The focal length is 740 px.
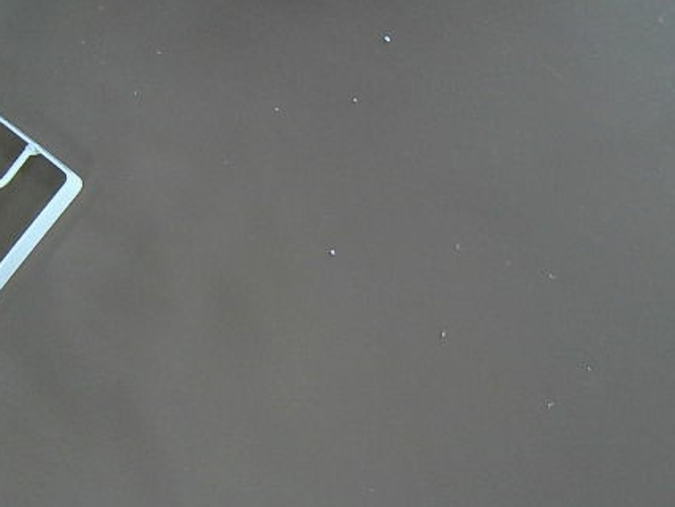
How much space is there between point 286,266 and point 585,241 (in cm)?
14.3

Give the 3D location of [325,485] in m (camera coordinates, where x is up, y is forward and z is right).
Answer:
(-0.108, 0.340, -0.006)

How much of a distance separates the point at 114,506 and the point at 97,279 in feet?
0.353

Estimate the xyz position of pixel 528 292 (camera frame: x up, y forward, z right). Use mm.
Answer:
(-18, 345, 90)

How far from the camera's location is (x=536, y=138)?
0.355 meters

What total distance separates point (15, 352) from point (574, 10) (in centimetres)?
31.9

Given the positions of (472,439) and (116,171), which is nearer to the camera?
(472,439)

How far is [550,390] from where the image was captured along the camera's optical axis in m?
0.337

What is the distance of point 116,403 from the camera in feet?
1.159

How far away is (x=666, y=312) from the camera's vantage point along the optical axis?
338 mm

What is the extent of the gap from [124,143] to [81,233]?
1.93 inches

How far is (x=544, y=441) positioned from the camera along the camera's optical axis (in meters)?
0.334

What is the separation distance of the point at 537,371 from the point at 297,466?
0.121 meters

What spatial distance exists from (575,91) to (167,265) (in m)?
0.215

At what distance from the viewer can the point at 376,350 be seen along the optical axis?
1.137ft

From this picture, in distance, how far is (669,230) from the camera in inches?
13.51

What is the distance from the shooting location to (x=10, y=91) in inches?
14.95

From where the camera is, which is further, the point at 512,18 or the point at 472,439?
the point at 512,18

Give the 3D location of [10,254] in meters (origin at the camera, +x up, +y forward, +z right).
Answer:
(-0.001, 0.368, -0.159)

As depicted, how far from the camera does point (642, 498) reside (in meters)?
0.327

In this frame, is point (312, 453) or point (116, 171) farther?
point (116, 171)
